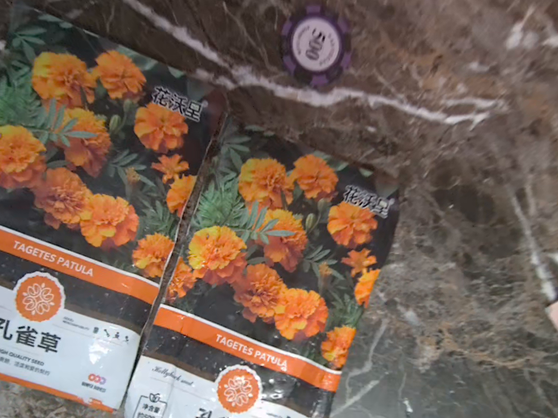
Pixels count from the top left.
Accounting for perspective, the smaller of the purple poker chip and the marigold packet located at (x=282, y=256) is the purple poker chip.
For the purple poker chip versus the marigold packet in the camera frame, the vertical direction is up.
